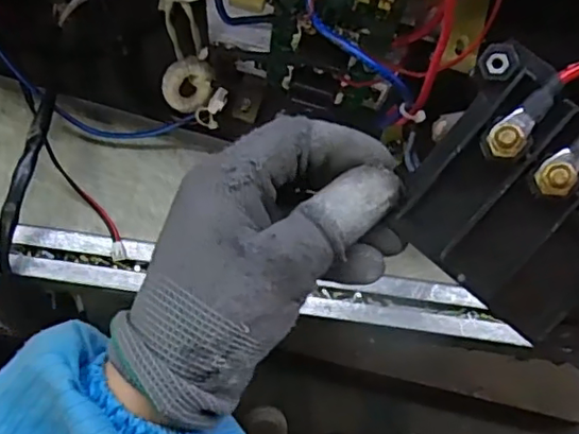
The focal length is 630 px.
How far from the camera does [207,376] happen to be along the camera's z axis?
225mm

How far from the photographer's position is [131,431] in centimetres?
22.1

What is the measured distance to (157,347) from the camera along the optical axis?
0.221m

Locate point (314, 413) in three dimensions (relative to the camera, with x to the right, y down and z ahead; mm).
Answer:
(48, 374, 1205)

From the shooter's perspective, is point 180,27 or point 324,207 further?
point 180,27

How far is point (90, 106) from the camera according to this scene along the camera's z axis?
1.712ft

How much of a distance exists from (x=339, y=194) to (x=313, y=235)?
0.020 m

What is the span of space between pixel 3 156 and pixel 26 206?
0.158 feet

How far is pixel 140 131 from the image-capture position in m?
0.523

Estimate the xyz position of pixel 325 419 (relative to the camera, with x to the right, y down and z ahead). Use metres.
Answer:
(0.068, 0.387, 1.207)

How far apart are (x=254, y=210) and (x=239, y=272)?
2.9 centimetres

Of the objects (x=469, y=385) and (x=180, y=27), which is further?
(x=469, y=385)

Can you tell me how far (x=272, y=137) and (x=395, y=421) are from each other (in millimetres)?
1077

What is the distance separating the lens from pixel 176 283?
227mm

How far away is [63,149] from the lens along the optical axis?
1.689ft

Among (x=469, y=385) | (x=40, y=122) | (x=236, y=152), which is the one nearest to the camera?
(x=236, y=152)

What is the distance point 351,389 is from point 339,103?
84.2 centimetres

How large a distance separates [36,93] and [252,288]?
357 mm

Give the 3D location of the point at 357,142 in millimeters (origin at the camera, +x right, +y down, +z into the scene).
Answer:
(27, -30, 250)

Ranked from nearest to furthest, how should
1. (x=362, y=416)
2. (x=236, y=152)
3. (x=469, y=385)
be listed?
(x=236, y=152) < (x=469, y=385) < (x=362, y=416)

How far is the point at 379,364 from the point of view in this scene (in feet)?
3.614

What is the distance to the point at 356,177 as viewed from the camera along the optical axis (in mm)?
246

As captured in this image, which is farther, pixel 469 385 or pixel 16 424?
pixel 469 385
